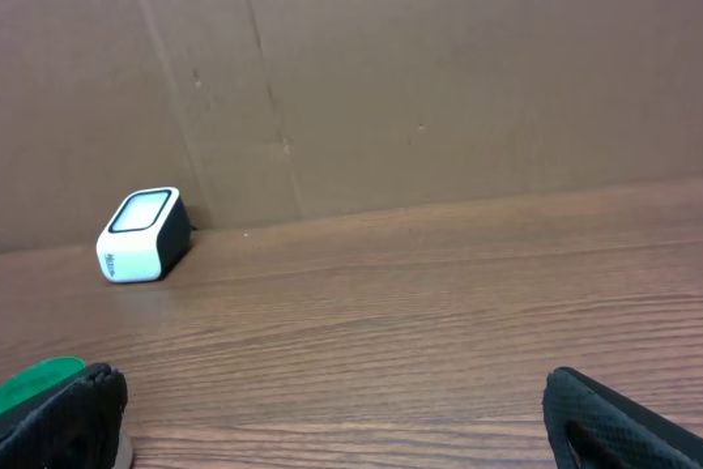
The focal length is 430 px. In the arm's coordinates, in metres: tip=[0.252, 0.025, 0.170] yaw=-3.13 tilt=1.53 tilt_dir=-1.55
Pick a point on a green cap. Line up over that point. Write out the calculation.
Green cap: pixel (46, 372)
Spot straight below the gripper: below the image
Gap right in the image ~ -0.219 m
Gap up in the image ~ 0.137 m
Image right, in the arm's axes = (cos(yaw), sin(yaw)) = (cos(-3.13), sin(-3.13)) = (-1.000, -0.012)
Image up, in the arm's axes = (-sin(yaw), cos(yaw)) = (0.012, -1.000)
Move = gap right * image right + gap up * image up = -0.219 * (-1.000, -0.012) + 0.137 * (0.012, -1.000) = (0.221, -0.134) m
New position = tip + move = (0.252, 0.025) + (0.221, -0.134) = (0.473, -0.109) m
Distance to move = sqrt(0.221**2 + (-0.134)**2) = 0.258 m
Lined up to begin with (within 0.02 m)? 0.258 >= 0.02, so no
